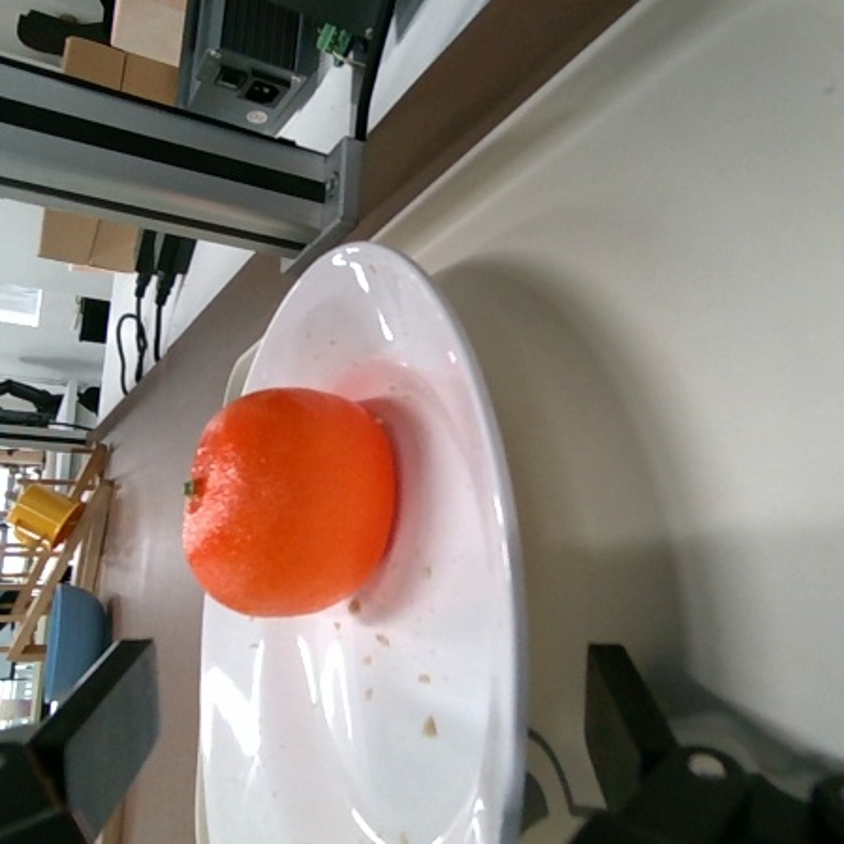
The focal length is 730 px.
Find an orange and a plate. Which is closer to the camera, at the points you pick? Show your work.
Orange: at (292, 487), depth ≈ 20.3 cm
Plate: at (361, 720), depth ≈ 23.4 cm
Compare the depths: 20.3 < 23.4
Closer to the camera: orange
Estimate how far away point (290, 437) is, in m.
0.208
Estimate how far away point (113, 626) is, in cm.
78.7
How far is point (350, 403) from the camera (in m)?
0.228
